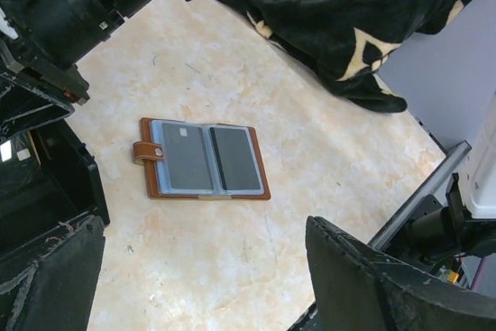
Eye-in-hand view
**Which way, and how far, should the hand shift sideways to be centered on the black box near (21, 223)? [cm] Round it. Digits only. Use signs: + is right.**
-17

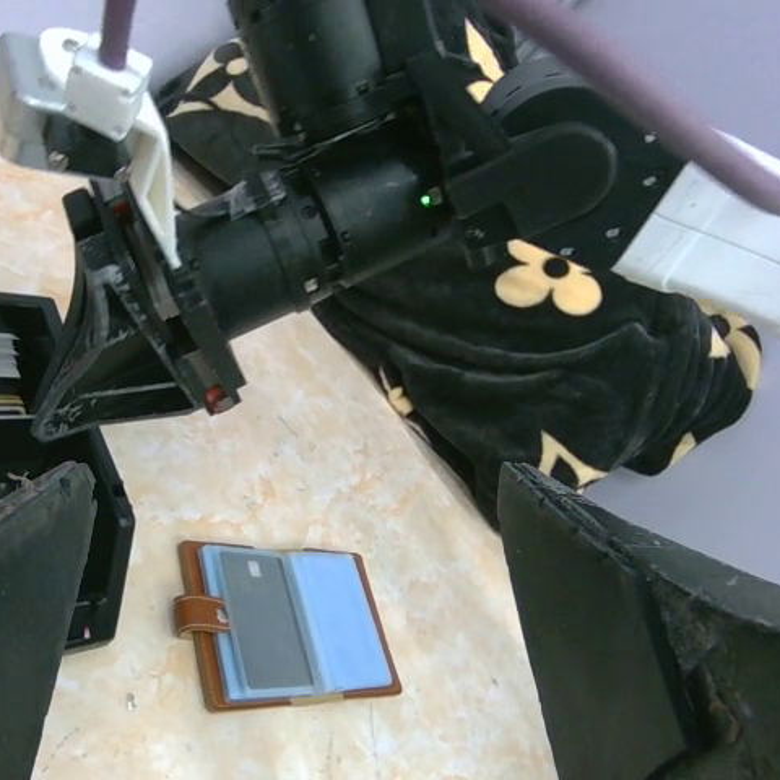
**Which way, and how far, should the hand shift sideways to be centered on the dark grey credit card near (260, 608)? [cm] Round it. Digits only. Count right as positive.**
-2

